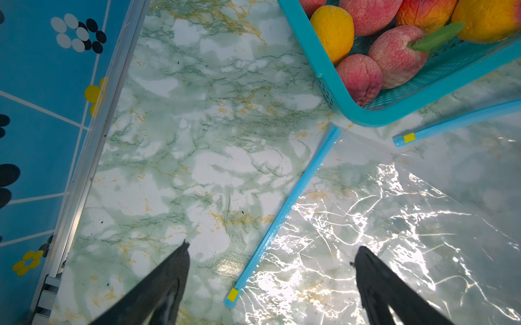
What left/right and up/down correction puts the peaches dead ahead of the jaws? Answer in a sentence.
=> The move is 0.103 m right and 0.066 m up.
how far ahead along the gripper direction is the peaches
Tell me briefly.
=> Roughly 0.160 m ahead of the tips.
